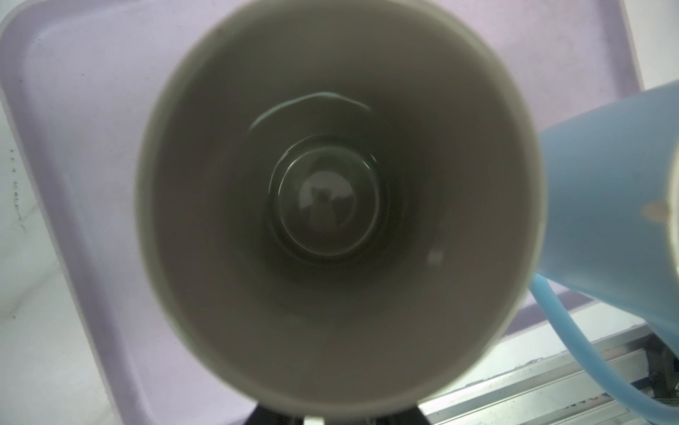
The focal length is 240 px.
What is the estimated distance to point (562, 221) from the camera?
0.297 ft

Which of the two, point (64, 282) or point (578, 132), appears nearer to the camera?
point (578, 132)

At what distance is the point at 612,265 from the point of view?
78 millimetres

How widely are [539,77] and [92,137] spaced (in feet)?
0.956

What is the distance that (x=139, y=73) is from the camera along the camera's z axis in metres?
0.145

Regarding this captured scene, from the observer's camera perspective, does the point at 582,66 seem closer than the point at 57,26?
No

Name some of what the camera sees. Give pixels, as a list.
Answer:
- grey cup [330,206]

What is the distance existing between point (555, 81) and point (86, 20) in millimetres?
301

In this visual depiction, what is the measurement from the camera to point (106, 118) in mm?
145

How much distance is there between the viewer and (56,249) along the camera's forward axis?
143mm

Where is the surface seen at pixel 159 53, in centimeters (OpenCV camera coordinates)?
(-10.8, -8.8, 14.6)

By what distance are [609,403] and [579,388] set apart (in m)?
0.027

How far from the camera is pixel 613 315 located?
176 millimetres

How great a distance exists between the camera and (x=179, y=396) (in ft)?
0.511

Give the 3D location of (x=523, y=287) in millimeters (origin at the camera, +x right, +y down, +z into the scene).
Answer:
(38, 15, 48)

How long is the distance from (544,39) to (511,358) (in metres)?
0.211

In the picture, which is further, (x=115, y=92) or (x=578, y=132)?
(x=115, y=92)

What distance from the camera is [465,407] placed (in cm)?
17.4
